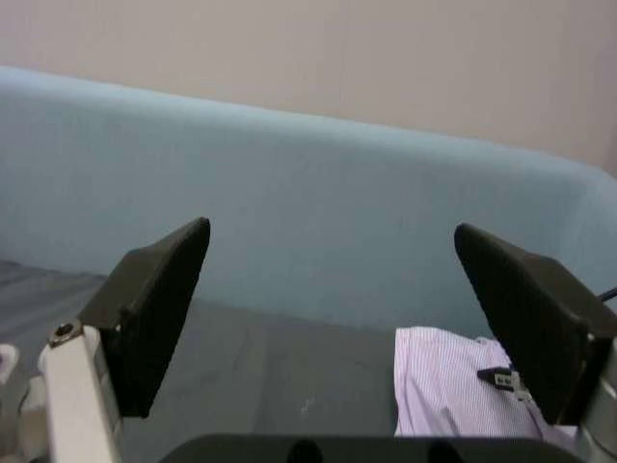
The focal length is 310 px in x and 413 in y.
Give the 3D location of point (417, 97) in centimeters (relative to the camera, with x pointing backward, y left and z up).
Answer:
(-81.9, -29.3, 26.7)

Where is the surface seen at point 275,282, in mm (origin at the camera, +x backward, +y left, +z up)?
(-801, 79, -93)

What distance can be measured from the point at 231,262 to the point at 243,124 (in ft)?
0.848

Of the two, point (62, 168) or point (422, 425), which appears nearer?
point (422, 425)

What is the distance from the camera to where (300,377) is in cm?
56.8

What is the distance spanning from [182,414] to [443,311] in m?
0.629

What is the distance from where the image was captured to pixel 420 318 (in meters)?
0.794

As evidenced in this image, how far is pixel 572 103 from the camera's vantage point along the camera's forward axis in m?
0.804

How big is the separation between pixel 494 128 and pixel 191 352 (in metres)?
0.841

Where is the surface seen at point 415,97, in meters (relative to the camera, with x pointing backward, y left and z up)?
(-0.819, -0.286, 0.267)

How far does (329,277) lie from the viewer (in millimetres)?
791

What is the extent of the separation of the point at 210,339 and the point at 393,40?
690mm

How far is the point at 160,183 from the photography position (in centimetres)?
77.1

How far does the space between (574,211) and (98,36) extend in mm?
1234

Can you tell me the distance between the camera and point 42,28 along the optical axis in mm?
832

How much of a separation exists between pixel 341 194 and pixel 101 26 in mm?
719

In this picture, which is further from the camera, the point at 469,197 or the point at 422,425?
the point at 469,197

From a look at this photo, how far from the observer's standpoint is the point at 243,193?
30.07 inches

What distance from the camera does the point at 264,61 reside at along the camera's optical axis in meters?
0.821

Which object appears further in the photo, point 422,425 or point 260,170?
point 260,170

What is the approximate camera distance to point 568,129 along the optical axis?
818 mm
